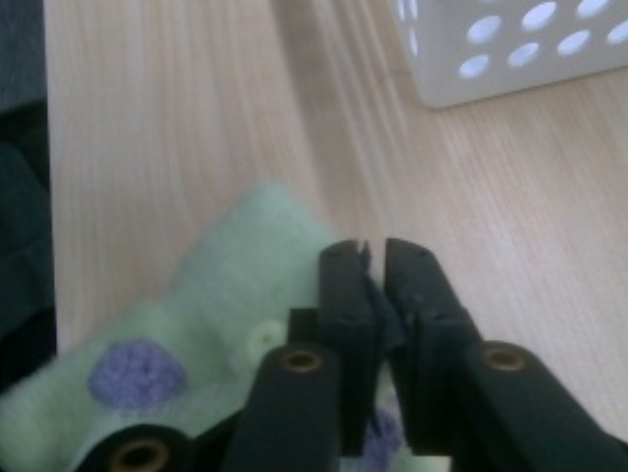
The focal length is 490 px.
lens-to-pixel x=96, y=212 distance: 0.17 m
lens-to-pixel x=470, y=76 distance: 0.15 m
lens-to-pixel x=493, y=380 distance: 0.06 m
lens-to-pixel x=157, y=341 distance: 0.13 m
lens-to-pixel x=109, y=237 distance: 0.17 m
